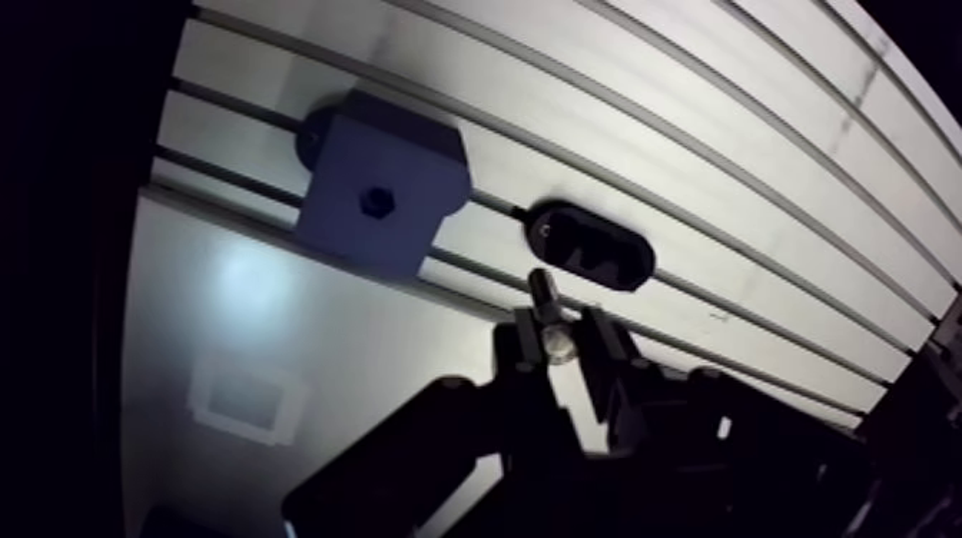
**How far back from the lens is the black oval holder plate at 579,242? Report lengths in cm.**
37.5

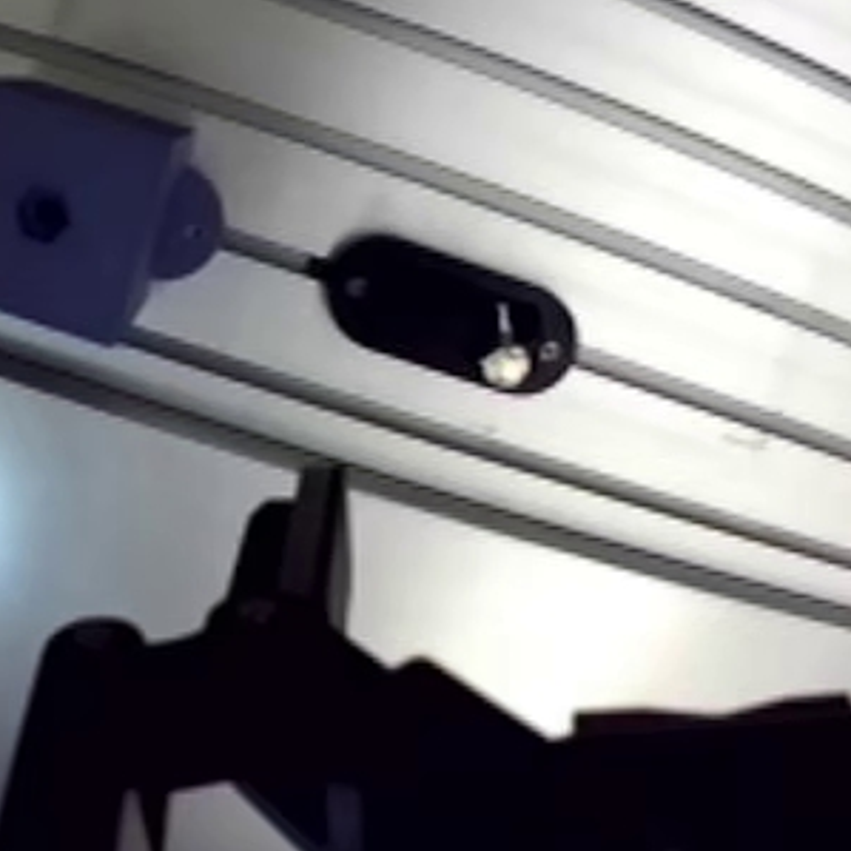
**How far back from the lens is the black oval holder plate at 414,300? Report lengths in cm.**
43.2

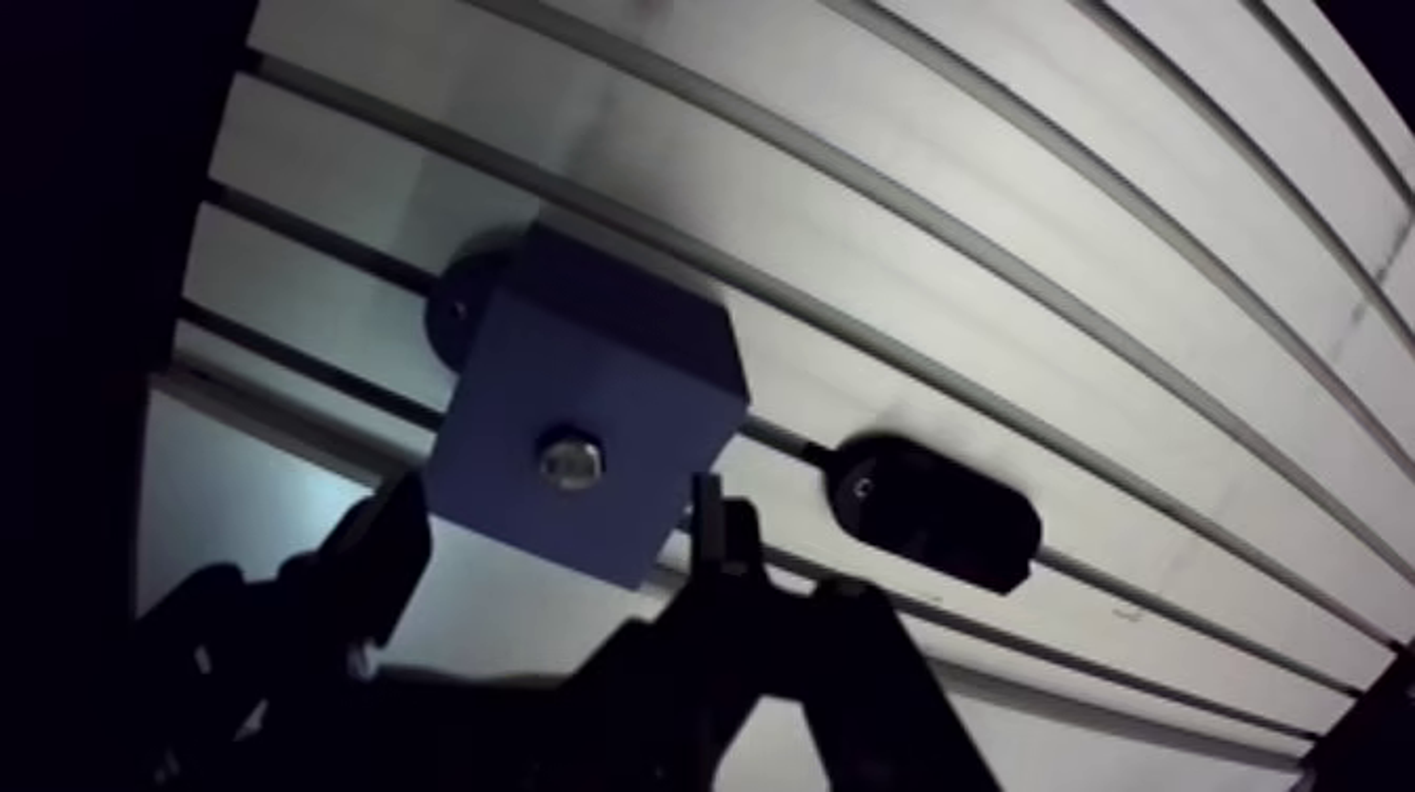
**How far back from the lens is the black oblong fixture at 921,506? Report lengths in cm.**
31.1

